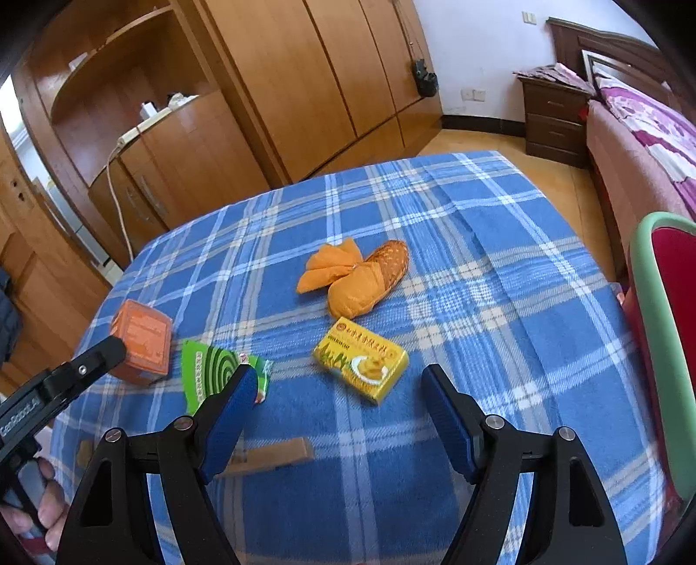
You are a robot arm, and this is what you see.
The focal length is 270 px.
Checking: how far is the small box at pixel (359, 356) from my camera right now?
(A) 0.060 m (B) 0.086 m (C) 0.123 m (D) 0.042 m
(C)
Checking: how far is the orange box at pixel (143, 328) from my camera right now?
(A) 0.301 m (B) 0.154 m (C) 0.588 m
(B)
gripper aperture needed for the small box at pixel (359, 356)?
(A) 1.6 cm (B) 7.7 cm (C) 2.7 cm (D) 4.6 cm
(C)
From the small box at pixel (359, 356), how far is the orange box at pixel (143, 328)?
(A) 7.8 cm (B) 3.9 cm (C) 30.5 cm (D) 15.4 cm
(D)
